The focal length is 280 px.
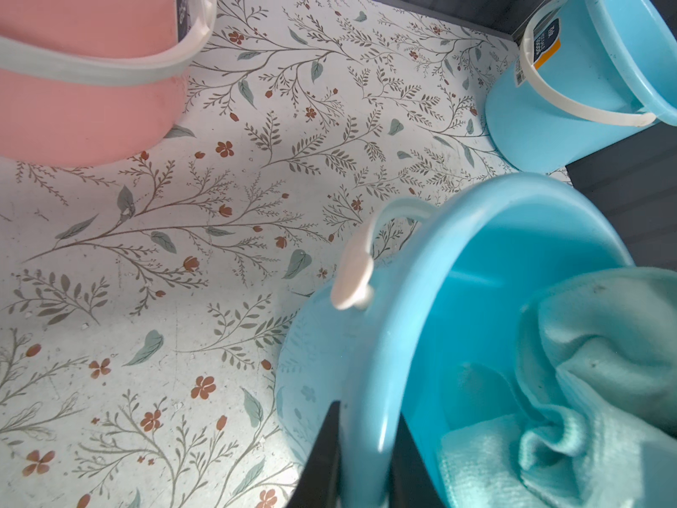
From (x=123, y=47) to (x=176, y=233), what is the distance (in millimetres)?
130

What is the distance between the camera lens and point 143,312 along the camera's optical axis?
0.230 meters

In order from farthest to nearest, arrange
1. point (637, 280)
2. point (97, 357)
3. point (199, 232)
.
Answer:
point (199, 232)
point (97, 357)
point (637, 280)

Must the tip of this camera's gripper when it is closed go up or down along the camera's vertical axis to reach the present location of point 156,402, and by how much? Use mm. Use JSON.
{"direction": "down", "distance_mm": 51}

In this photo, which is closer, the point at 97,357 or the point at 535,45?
the point at 97,357

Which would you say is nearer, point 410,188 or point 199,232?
point 199,232

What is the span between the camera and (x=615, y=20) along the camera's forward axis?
0.361 m

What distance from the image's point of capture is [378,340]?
7.0 cm

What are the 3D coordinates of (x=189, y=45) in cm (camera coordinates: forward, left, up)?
(17.5, 8.6, 11.5)

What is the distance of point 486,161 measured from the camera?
42.9 cm

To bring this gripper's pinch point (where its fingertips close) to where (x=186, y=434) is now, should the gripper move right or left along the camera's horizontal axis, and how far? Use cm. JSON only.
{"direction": "left", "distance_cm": 11.9}

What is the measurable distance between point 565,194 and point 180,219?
27.1cm

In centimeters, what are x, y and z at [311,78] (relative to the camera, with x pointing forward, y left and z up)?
(34.4, 3.1, 19.7)

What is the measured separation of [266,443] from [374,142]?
0.316 meters

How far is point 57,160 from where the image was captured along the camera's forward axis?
225mm

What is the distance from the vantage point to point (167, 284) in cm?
24.0

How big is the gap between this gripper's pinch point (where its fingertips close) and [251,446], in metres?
0.181

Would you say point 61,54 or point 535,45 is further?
point 535,45

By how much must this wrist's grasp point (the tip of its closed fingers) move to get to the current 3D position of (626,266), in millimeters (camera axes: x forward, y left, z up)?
(43, -144, 44)

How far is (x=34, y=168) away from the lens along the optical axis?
231 mm

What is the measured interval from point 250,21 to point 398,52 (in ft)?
0.681

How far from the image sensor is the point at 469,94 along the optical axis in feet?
1.492

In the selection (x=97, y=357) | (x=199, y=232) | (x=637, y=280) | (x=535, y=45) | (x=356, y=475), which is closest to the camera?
(x=356, y=475)

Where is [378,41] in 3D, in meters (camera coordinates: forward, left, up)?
(0.404, -0.059, 0.284)

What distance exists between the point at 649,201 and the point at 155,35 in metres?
0.705

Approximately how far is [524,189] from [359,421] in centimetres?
9.3

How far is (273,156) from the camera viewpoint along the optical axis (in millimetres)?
302
